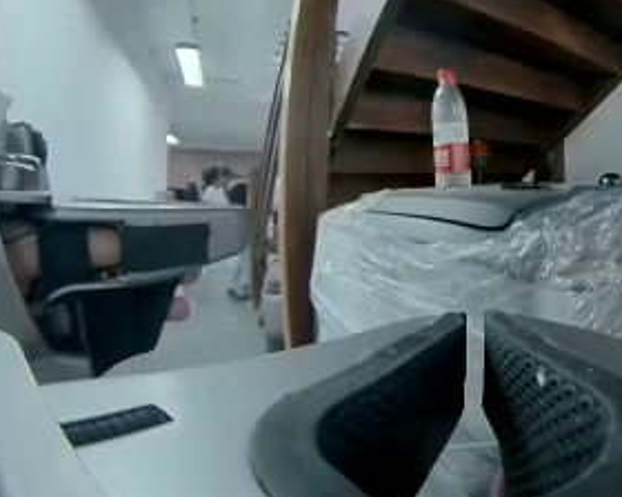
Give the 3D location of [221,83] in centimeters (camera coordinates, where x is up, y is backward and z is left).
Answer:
(202.4, -425.8, 128.4)

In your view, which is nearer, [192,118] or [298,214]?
[298,214]

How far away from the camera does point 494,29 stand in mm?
781

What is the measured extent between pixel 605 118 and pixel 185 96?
487.8cm

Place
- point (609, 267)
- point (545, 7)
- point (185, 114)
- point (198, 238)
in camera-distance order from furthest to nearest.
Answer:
1. point (185, 114)
2. point (545, 7)
3. point (609, 267)
4. point (198, 238)

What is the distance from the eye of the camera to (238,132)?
4643 millimetres

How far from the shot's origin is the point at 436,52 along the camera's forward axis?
2.933 ft

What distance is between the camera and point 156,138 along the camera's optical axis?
441.6cm

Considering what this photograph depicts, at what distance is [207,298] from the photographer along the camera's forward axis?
3566 mm

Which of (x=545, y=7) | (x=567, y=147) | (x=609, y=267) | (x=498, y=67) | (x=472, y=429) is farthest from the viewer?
(x=567, y=147)

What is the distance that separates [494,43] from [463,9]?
0.915 ft

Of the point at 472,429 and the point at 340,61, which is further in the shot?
the point at 340,61

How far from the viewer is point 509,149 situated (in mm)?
1470

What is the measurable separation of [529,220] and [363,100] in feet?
2.937

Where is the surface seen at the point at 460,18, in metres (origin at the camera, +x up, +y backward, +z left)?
(0.661, -0.751, -0.387)

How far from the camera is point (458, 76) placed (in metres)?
0.934

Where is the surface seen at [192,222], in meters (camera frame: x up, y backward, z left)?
(0.010, -0.171, 0.056)

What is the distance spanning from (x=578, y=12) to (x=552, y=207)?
1.081m

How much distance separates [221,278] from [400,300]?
381.0 centimetres

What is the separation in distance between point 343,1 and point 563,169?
53.90 inches

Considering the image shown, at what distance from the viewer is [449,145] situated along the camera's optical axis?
50.8 centimetres

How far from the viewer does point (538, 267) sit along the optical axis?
318 mm

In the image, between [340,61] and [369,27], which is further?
[340,61]
